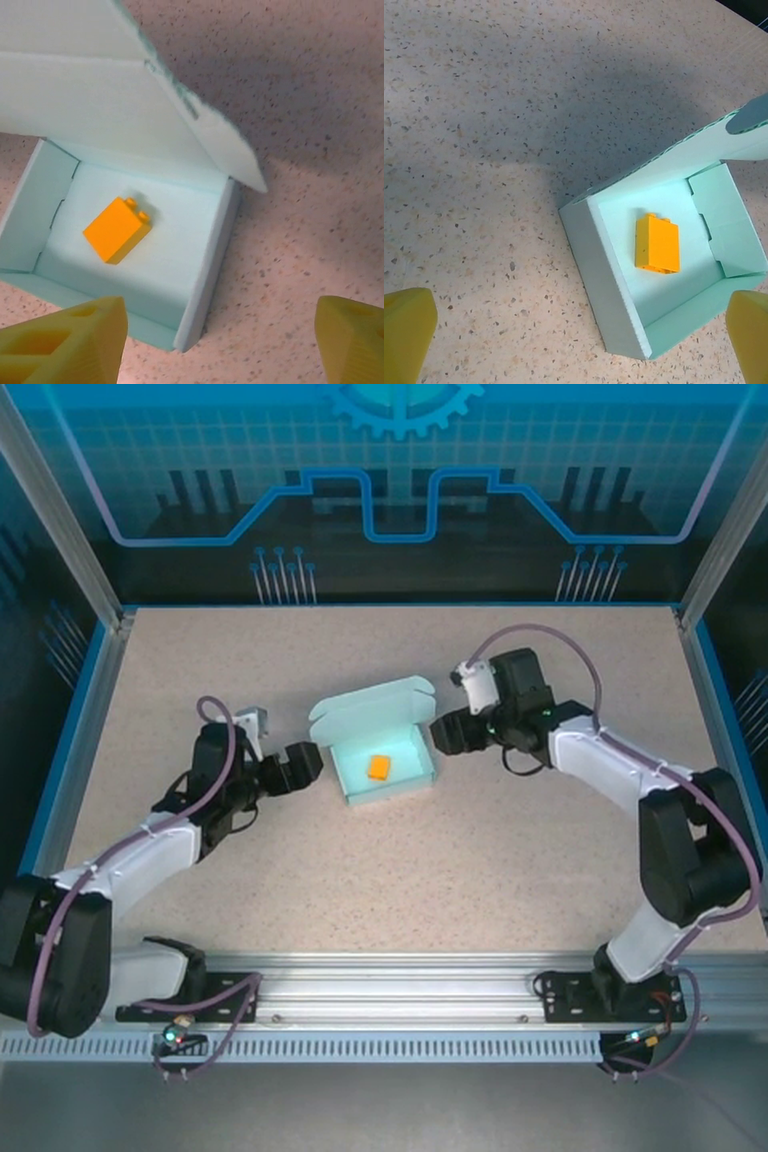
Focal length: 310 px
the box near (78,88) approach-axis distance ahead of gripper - 6 centimetres.
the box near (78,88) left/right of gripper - Left.
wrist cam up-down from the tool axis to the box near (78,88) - Up: 6 centimetres.
